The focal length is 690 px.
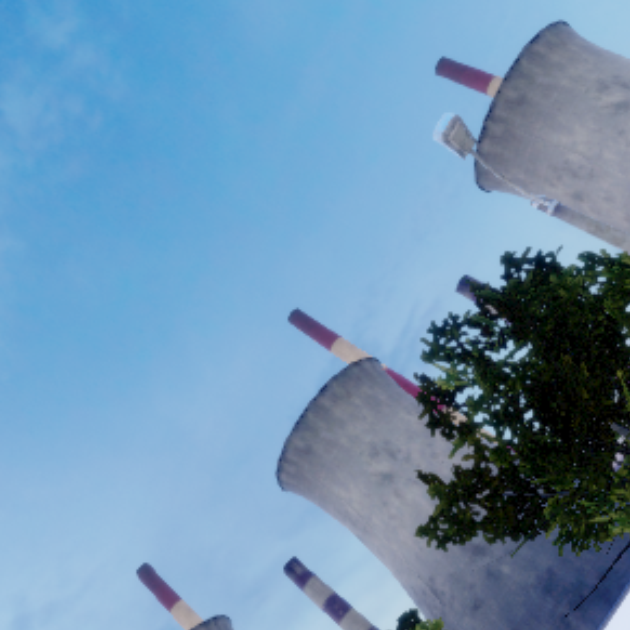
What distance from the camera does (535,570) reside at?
259 feet

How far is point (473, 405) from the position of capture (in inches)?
532

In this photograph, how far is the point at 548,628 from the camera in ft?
247

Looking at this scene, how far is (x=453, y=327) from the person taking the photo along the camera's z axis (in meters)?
17.1

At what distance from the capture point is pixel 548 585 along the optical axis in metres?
77.1

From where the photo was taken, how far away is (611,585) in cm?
7412

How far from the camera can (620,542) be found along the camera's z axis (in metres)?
77.5
